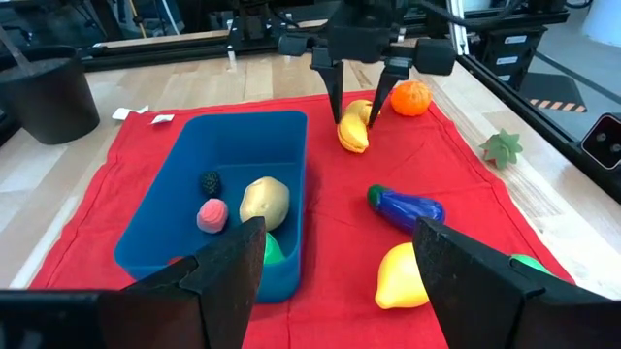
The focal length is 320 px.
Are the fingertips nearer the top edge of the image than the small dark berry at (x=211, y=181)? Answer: No.
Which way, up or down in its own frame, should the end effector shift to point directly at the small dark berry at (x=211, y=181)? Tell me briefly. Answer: You'd move down.
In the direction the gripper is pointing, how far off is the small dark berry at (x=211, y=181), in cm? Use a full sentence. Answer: Counting only the direction the gripper points, the small dark berry at (x=211, y=181) is ahead of the jaw tips by 21.0 cm.
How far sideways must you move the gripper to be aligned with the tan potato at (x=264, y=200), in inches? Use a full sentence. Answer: The left/right displacement of the tan potato at (x=264, y=200) relative to the tool tip is 2.1 in left.
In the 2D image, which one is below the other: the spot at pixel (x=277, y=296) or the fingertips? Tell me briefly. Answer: In the 2D image, the spot at pixel (x=277, y=296) is below the fingertips.
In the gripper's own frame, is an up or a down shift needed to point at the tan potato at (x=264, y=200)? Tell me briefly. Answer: It's down in the gripper's frame.
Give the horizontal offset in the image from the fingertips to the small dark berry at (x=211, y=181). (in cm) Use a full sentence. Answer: The arm's lateral step to align the jaws with the small dark berry at (x=211, y=181) is 11.8 cm left.
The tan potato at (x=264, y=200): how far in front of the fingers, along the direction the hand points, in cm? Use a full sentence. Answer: Depth-wise, along the approach, the tan potato at (x=264, y=200) lies in front of the fingers by 15.8 cm.
